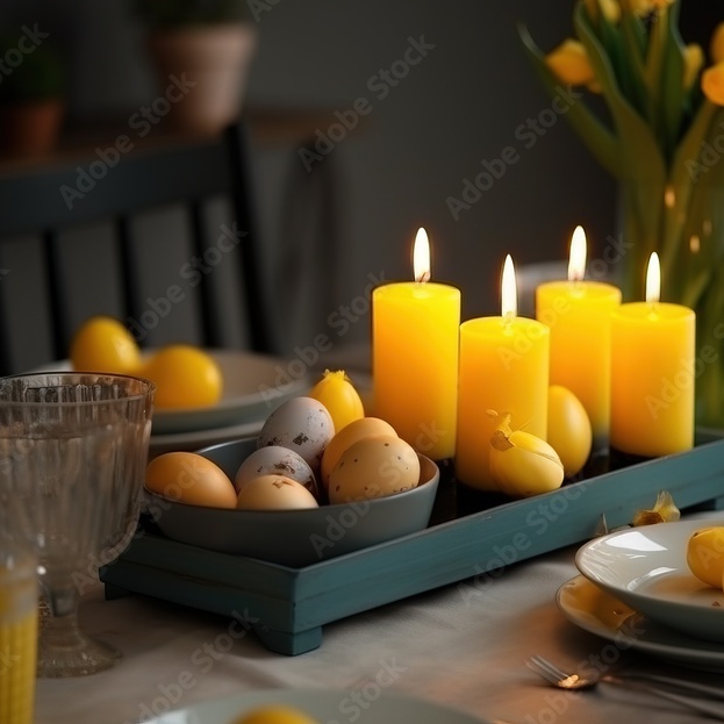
what is distance of the white ceramic bowl at [708, 608] to the camera
Use a full sentence.
The white ceramic bowl at [708, 608] sits 1.22 metres from the camera.
Which sits in front relative to the camera, the glass vase or the wine glass at [59, 486]? Use a full sentence.
When the glass vase and the wine glass at [59, 486] are compared by distance to the camera, the closer is the wine glass.
How far does the white ceramic bowl at [708, 608] sit from the glass vase at [716, 280]? Use a full sentence.
The distance separating the glass vase at [716, 280] and the white ceramic bowl at [708, 608] is roughly 0.60 metres.
Is the gap between the camera and the teal wooden tray smaller than 2 metres? Answer yes or no.
yes
